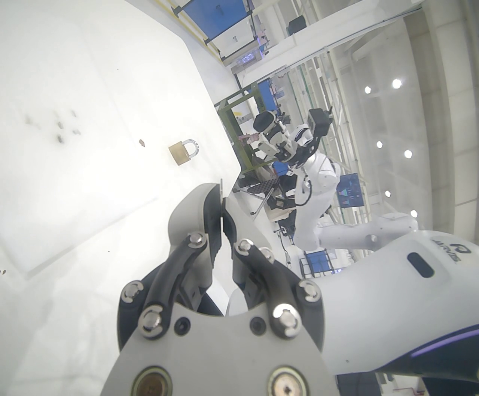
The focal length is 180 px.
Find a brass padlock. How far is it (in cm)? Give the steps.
Location: (180, 154)
Opposite edges: (180, 141), (190, 159)
Apparent size = √((190 - 180)² + (159 - 141)²) = 21 px
Actual size ≈ 4.2 cm
Distance from the camera = focal length × actual size / apparent size = 180 × 4.2 / 21 = 36.0 cm
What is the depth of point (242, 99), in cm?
140.0
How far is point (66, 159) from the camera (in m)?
0.194
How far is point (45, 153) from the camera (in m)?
0.176
